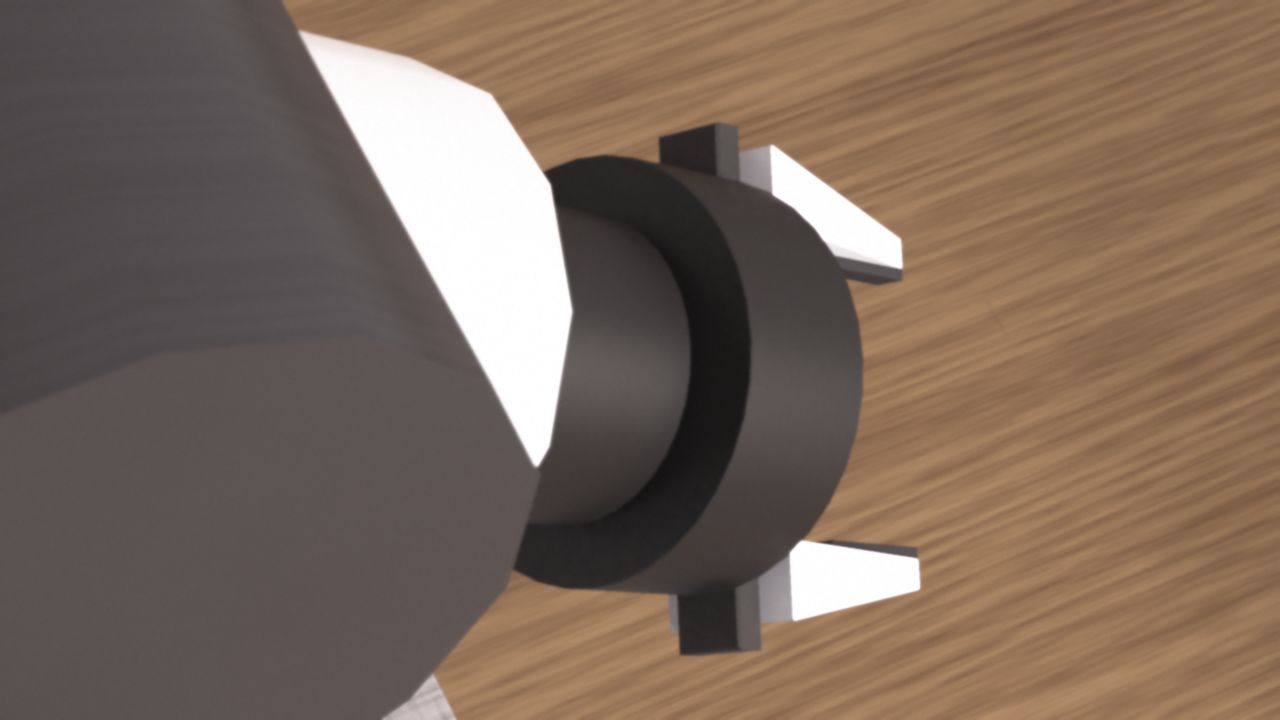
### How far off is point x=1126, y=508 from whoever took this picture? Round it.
1.9 m

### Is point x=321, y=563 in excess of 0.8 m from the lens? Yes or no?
no

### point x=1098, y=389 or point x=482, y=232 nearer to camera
point x=482, y=232

